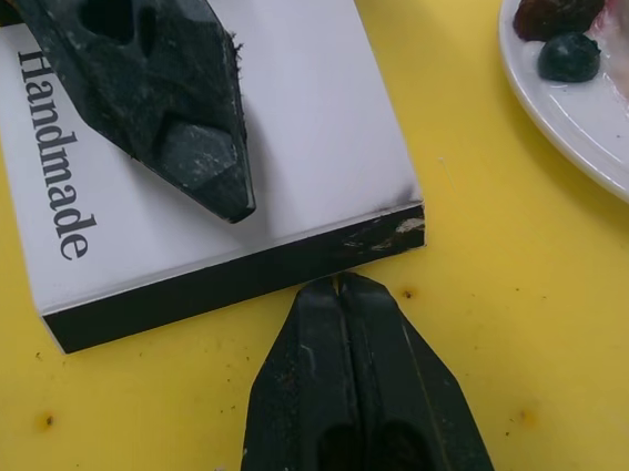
Q: Estimate how far the surface at (373,258) lies from the surface at (17,142) in the physical scene. Tell me briefly.
A: approx 8.0 cm
Q: So how far away from us is the surface at (610,463) in this picture? Answer in a sentence.
A: It's about 8.2 cm away.
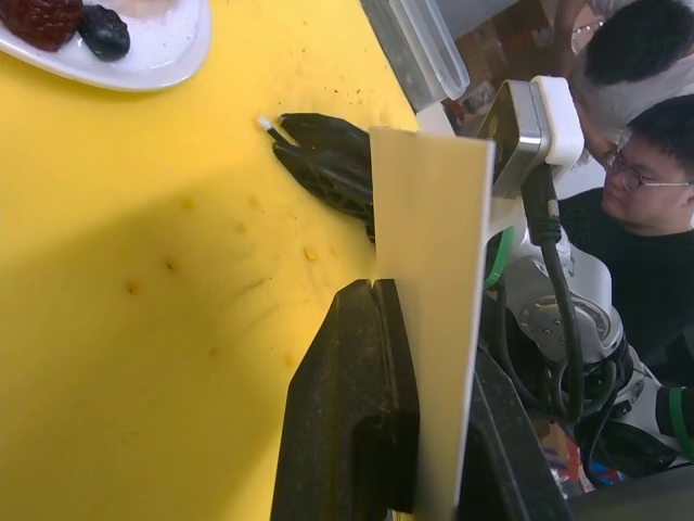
Q: Estimate how far the surface at (267,364) lies from the surface at (152,435) in the physical scene. Tell me briefly.
A: approx 4.6 cm
Q: So how far away from us is the surface at (50,127) in this picture? Answer in a sentence.
A: It's about 11.1 cm away.
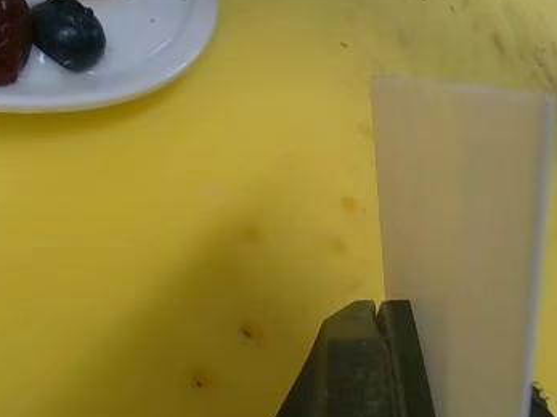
Q: Estimate how far the surface at (244,315) lies from the surface at (15,109) in the physical scene. Tell me briefly.
A: approx 5.6 cm
Q: So how far away from us is the surface at (15,109) in this picture? Answer in a sentence.
A: It's about 12.2 cm away.
